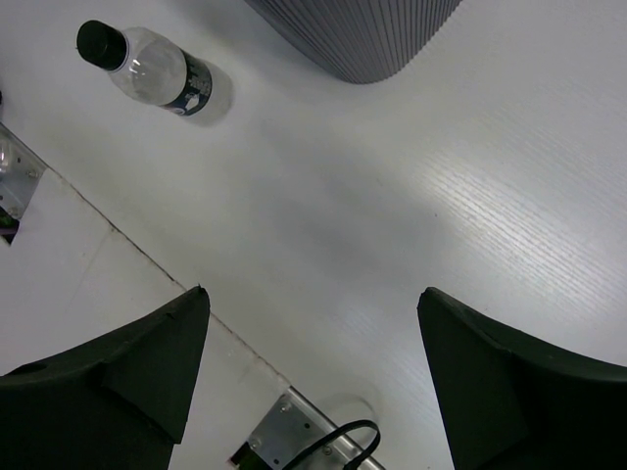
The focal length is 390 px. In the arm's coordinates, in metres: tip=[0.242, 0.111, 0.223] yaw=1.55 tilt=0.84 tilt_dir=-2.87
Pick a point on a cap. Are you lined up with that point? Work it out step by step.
Cap: pixel (101, 44)
Where the gripper would land if lowered straight down: (388, 246)
Error right in the picture ≈ -0.184 m
Error up in the picture ≈ 0.152 m
Picture right, in the arm's axes = (cos(yaw), sin(yaw)) = (cos(1.55), sin(1.55)) = (0.021, 1.000)
Picture up, in the arm's axes = (-sin(yaw), cos(yaw)) = (-1.000, 0.021)
Move = error right * picture right + error up * picture up = -0.184 * (0.021, 1.000) + 0.152 * (-1.000, 0.021) = (-0.156, -0.181) m
New position = tip + move = (0.242, 0.111) + (-0.156, -0.181) = (0.086, -0.070) m
Length of the move = sqrt((-0.156)^2 + (-0.181)^2) = 0.239 m
Lined up (within 0.02 m)? 0.239 >= 0.02, so no
